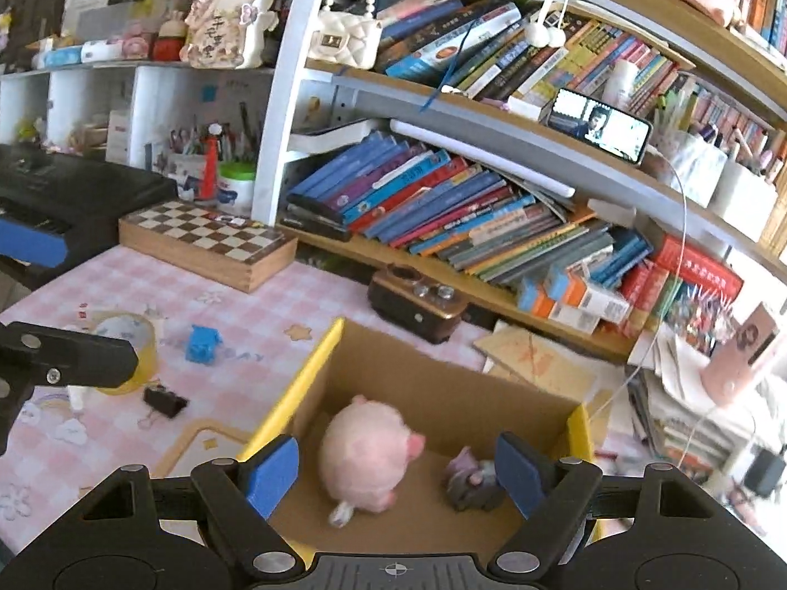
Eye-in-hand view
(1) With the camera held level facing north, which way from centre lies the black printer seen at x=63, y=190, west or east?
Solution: West
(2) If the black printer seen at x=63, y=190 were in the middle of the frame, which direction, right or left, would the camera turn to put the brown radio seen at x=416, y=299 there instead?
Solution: Right
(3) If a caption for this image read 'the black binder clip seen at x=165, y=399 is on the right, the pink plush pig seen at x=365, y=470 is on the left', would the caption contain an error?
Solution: Yes
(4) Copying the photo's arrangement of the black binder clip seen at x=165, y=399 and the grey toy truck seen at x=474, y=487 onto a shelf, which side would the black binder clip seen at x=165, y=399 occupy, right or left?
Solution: Left
